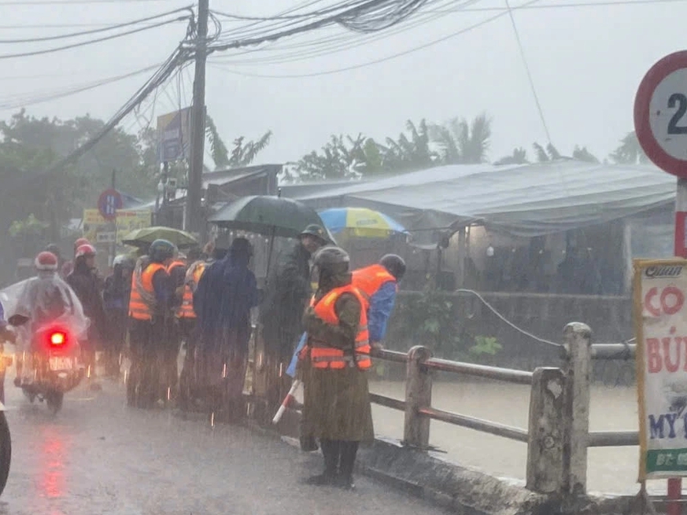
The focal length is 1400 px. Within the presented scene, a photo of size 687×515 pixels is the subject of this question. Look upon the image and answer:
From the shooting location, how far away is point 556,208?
69.2 feet

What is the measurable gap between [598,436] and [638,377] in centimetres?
84

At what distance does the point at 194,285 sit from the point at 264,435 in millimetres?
2346

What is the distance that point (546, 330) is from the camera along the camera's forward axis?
866 inches

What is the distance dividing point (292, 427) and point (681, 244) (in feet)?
18.8

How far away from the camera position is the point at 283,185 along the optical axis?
3297cm

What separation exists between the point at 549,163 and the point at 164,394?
13720 millimetres

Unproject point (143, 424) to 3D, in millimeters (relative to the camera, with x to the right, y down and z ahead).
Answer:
(-1972, 1654, 13695)

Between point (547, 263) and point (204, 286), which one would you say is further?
point (547, 263)

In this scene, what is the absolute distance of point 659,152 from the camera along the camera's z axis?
809 centimetres

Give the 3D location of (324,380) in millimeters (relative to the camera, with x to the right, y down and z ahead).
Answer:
(-136, 893, 10062)

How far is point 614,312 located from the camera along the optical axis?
21.9m

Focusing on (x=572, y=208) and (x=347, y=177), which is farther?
(x=347, y=177)

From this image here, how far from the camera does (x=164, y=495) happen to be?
9410mm

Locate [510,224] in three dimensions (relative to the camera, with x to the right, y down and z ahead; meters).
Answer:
(2.50, -0.49, 21.04)

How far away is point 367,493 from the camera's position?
32.7 feet

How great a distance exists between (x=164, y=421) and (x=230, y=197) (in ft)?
55.8

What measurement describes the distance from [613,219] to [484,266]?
3.81 m

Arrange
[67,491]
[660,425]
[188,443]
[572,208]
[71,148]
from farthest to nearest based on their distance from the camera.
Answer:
1. [71,148]
2. [572,208]
3. [188,443]
4. [67,491]
5. [660,425]

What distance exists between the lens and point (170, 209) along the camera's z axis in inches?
1207

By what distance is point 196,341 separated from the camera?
14548 millimetres

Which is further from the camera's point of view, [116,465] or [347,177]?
[347,177]

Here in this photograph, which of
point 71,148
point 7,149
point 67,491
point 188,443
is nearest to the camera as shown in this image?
point 67,491
